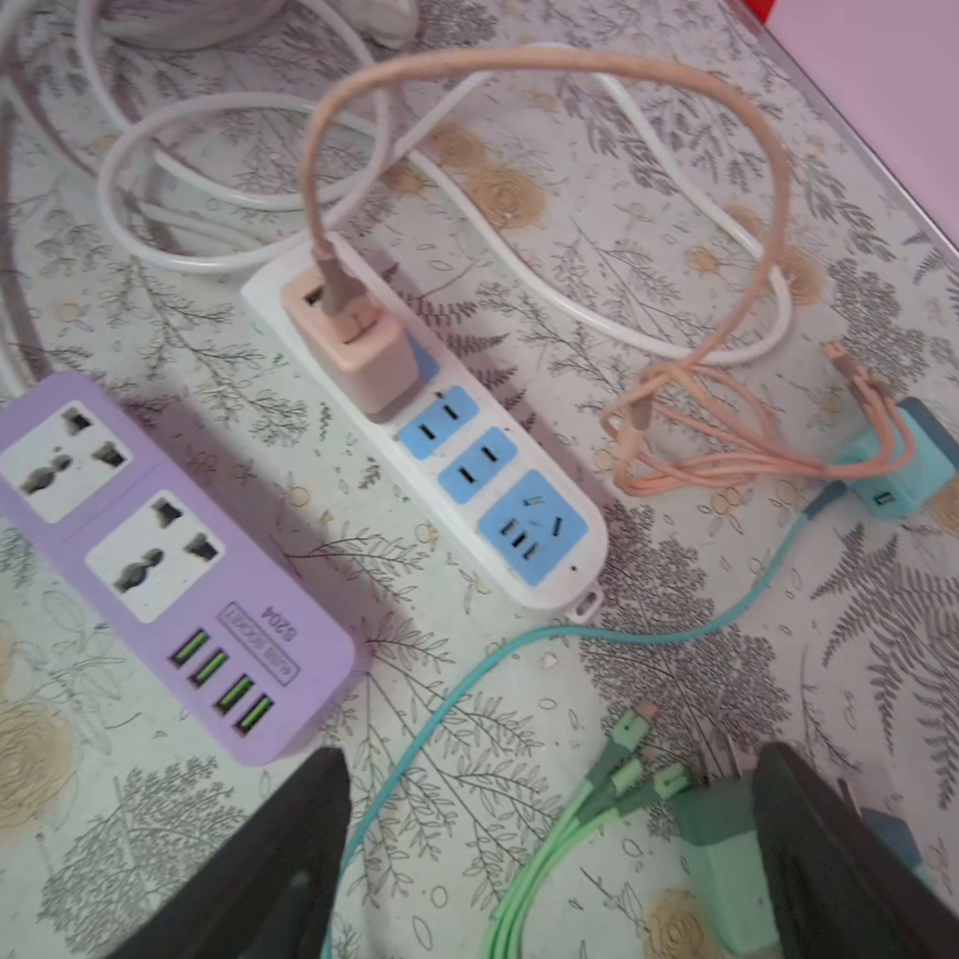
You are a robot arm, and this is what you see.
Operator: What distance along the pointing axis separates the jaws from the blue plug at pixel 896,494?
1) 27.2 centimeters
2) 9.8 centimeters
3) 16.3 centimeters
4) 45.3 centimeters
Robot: 3)
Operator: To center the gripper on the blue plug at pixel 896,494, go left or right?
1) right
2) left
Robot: 1)
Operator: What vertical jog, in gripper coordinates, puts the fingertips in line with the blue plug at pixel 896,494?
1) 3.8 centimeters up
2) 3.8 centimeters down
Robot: 2)
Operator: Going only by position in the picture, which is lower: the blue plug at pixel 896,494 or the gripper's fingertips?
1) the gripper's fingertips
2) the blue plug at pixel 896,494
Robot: 1)
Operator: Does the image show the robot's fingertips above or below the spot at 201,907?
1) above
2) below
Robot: 1)
